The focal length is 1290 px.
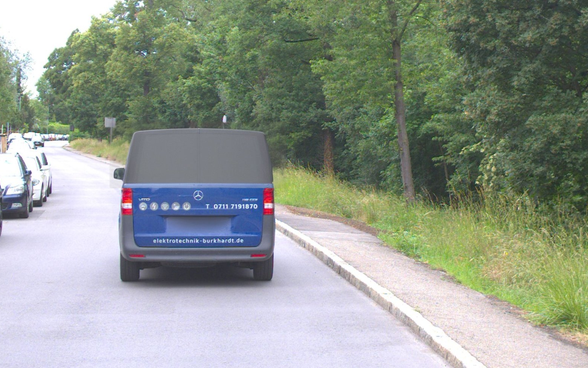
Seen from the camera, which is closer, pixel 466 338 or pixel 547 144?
pixel 466 338

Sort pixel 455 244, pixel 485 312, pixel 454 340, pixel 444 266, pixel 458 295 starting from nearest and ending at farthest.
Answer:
pixel 454 340
pixel 485 312
pixel 458 295
pixel 444 266
pixel 455 244

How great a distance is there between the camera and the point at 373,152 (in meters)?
55.4

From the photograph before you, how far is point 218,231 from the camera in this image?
1445cm

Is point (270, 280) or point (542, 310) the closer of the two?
point (542, 310)

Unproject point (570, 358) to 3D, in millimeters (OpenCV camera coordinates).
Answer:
(1942, 1215, 9082)

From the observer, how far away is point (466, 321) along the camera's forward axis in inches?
422

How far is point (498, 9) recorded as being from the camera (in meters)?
20.9

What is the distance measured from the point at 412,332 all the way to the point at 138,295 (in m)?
3.31

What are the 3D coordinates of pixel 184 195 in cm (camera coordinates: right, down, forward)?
(-122, 12, 1442)

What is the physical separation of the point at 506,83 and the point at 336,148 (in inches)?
1839

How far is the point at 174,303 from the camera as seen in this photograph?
11978mm

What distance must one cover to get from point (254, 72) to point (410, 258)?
184 ft

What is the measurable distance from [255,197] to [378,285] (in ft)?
5.94

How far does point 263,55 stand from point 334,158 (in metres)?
6.60

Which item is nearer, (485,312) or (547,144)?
(485,312)

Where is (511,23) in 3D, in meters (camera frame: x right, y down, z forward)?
(3.51, -2.58, 20.82)

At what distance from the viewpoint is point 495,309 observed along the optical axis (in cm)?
1220

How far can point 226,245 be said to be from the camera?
569 inches

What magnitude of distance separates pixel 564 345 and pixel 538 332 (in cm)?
60

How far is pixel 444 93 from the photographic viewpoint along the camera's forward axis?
43143 mm

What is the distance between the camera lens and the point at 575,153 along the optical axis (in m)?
20.7

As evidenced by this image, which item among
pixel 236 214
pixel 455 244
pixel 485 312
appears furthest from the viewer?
pixel 455 244
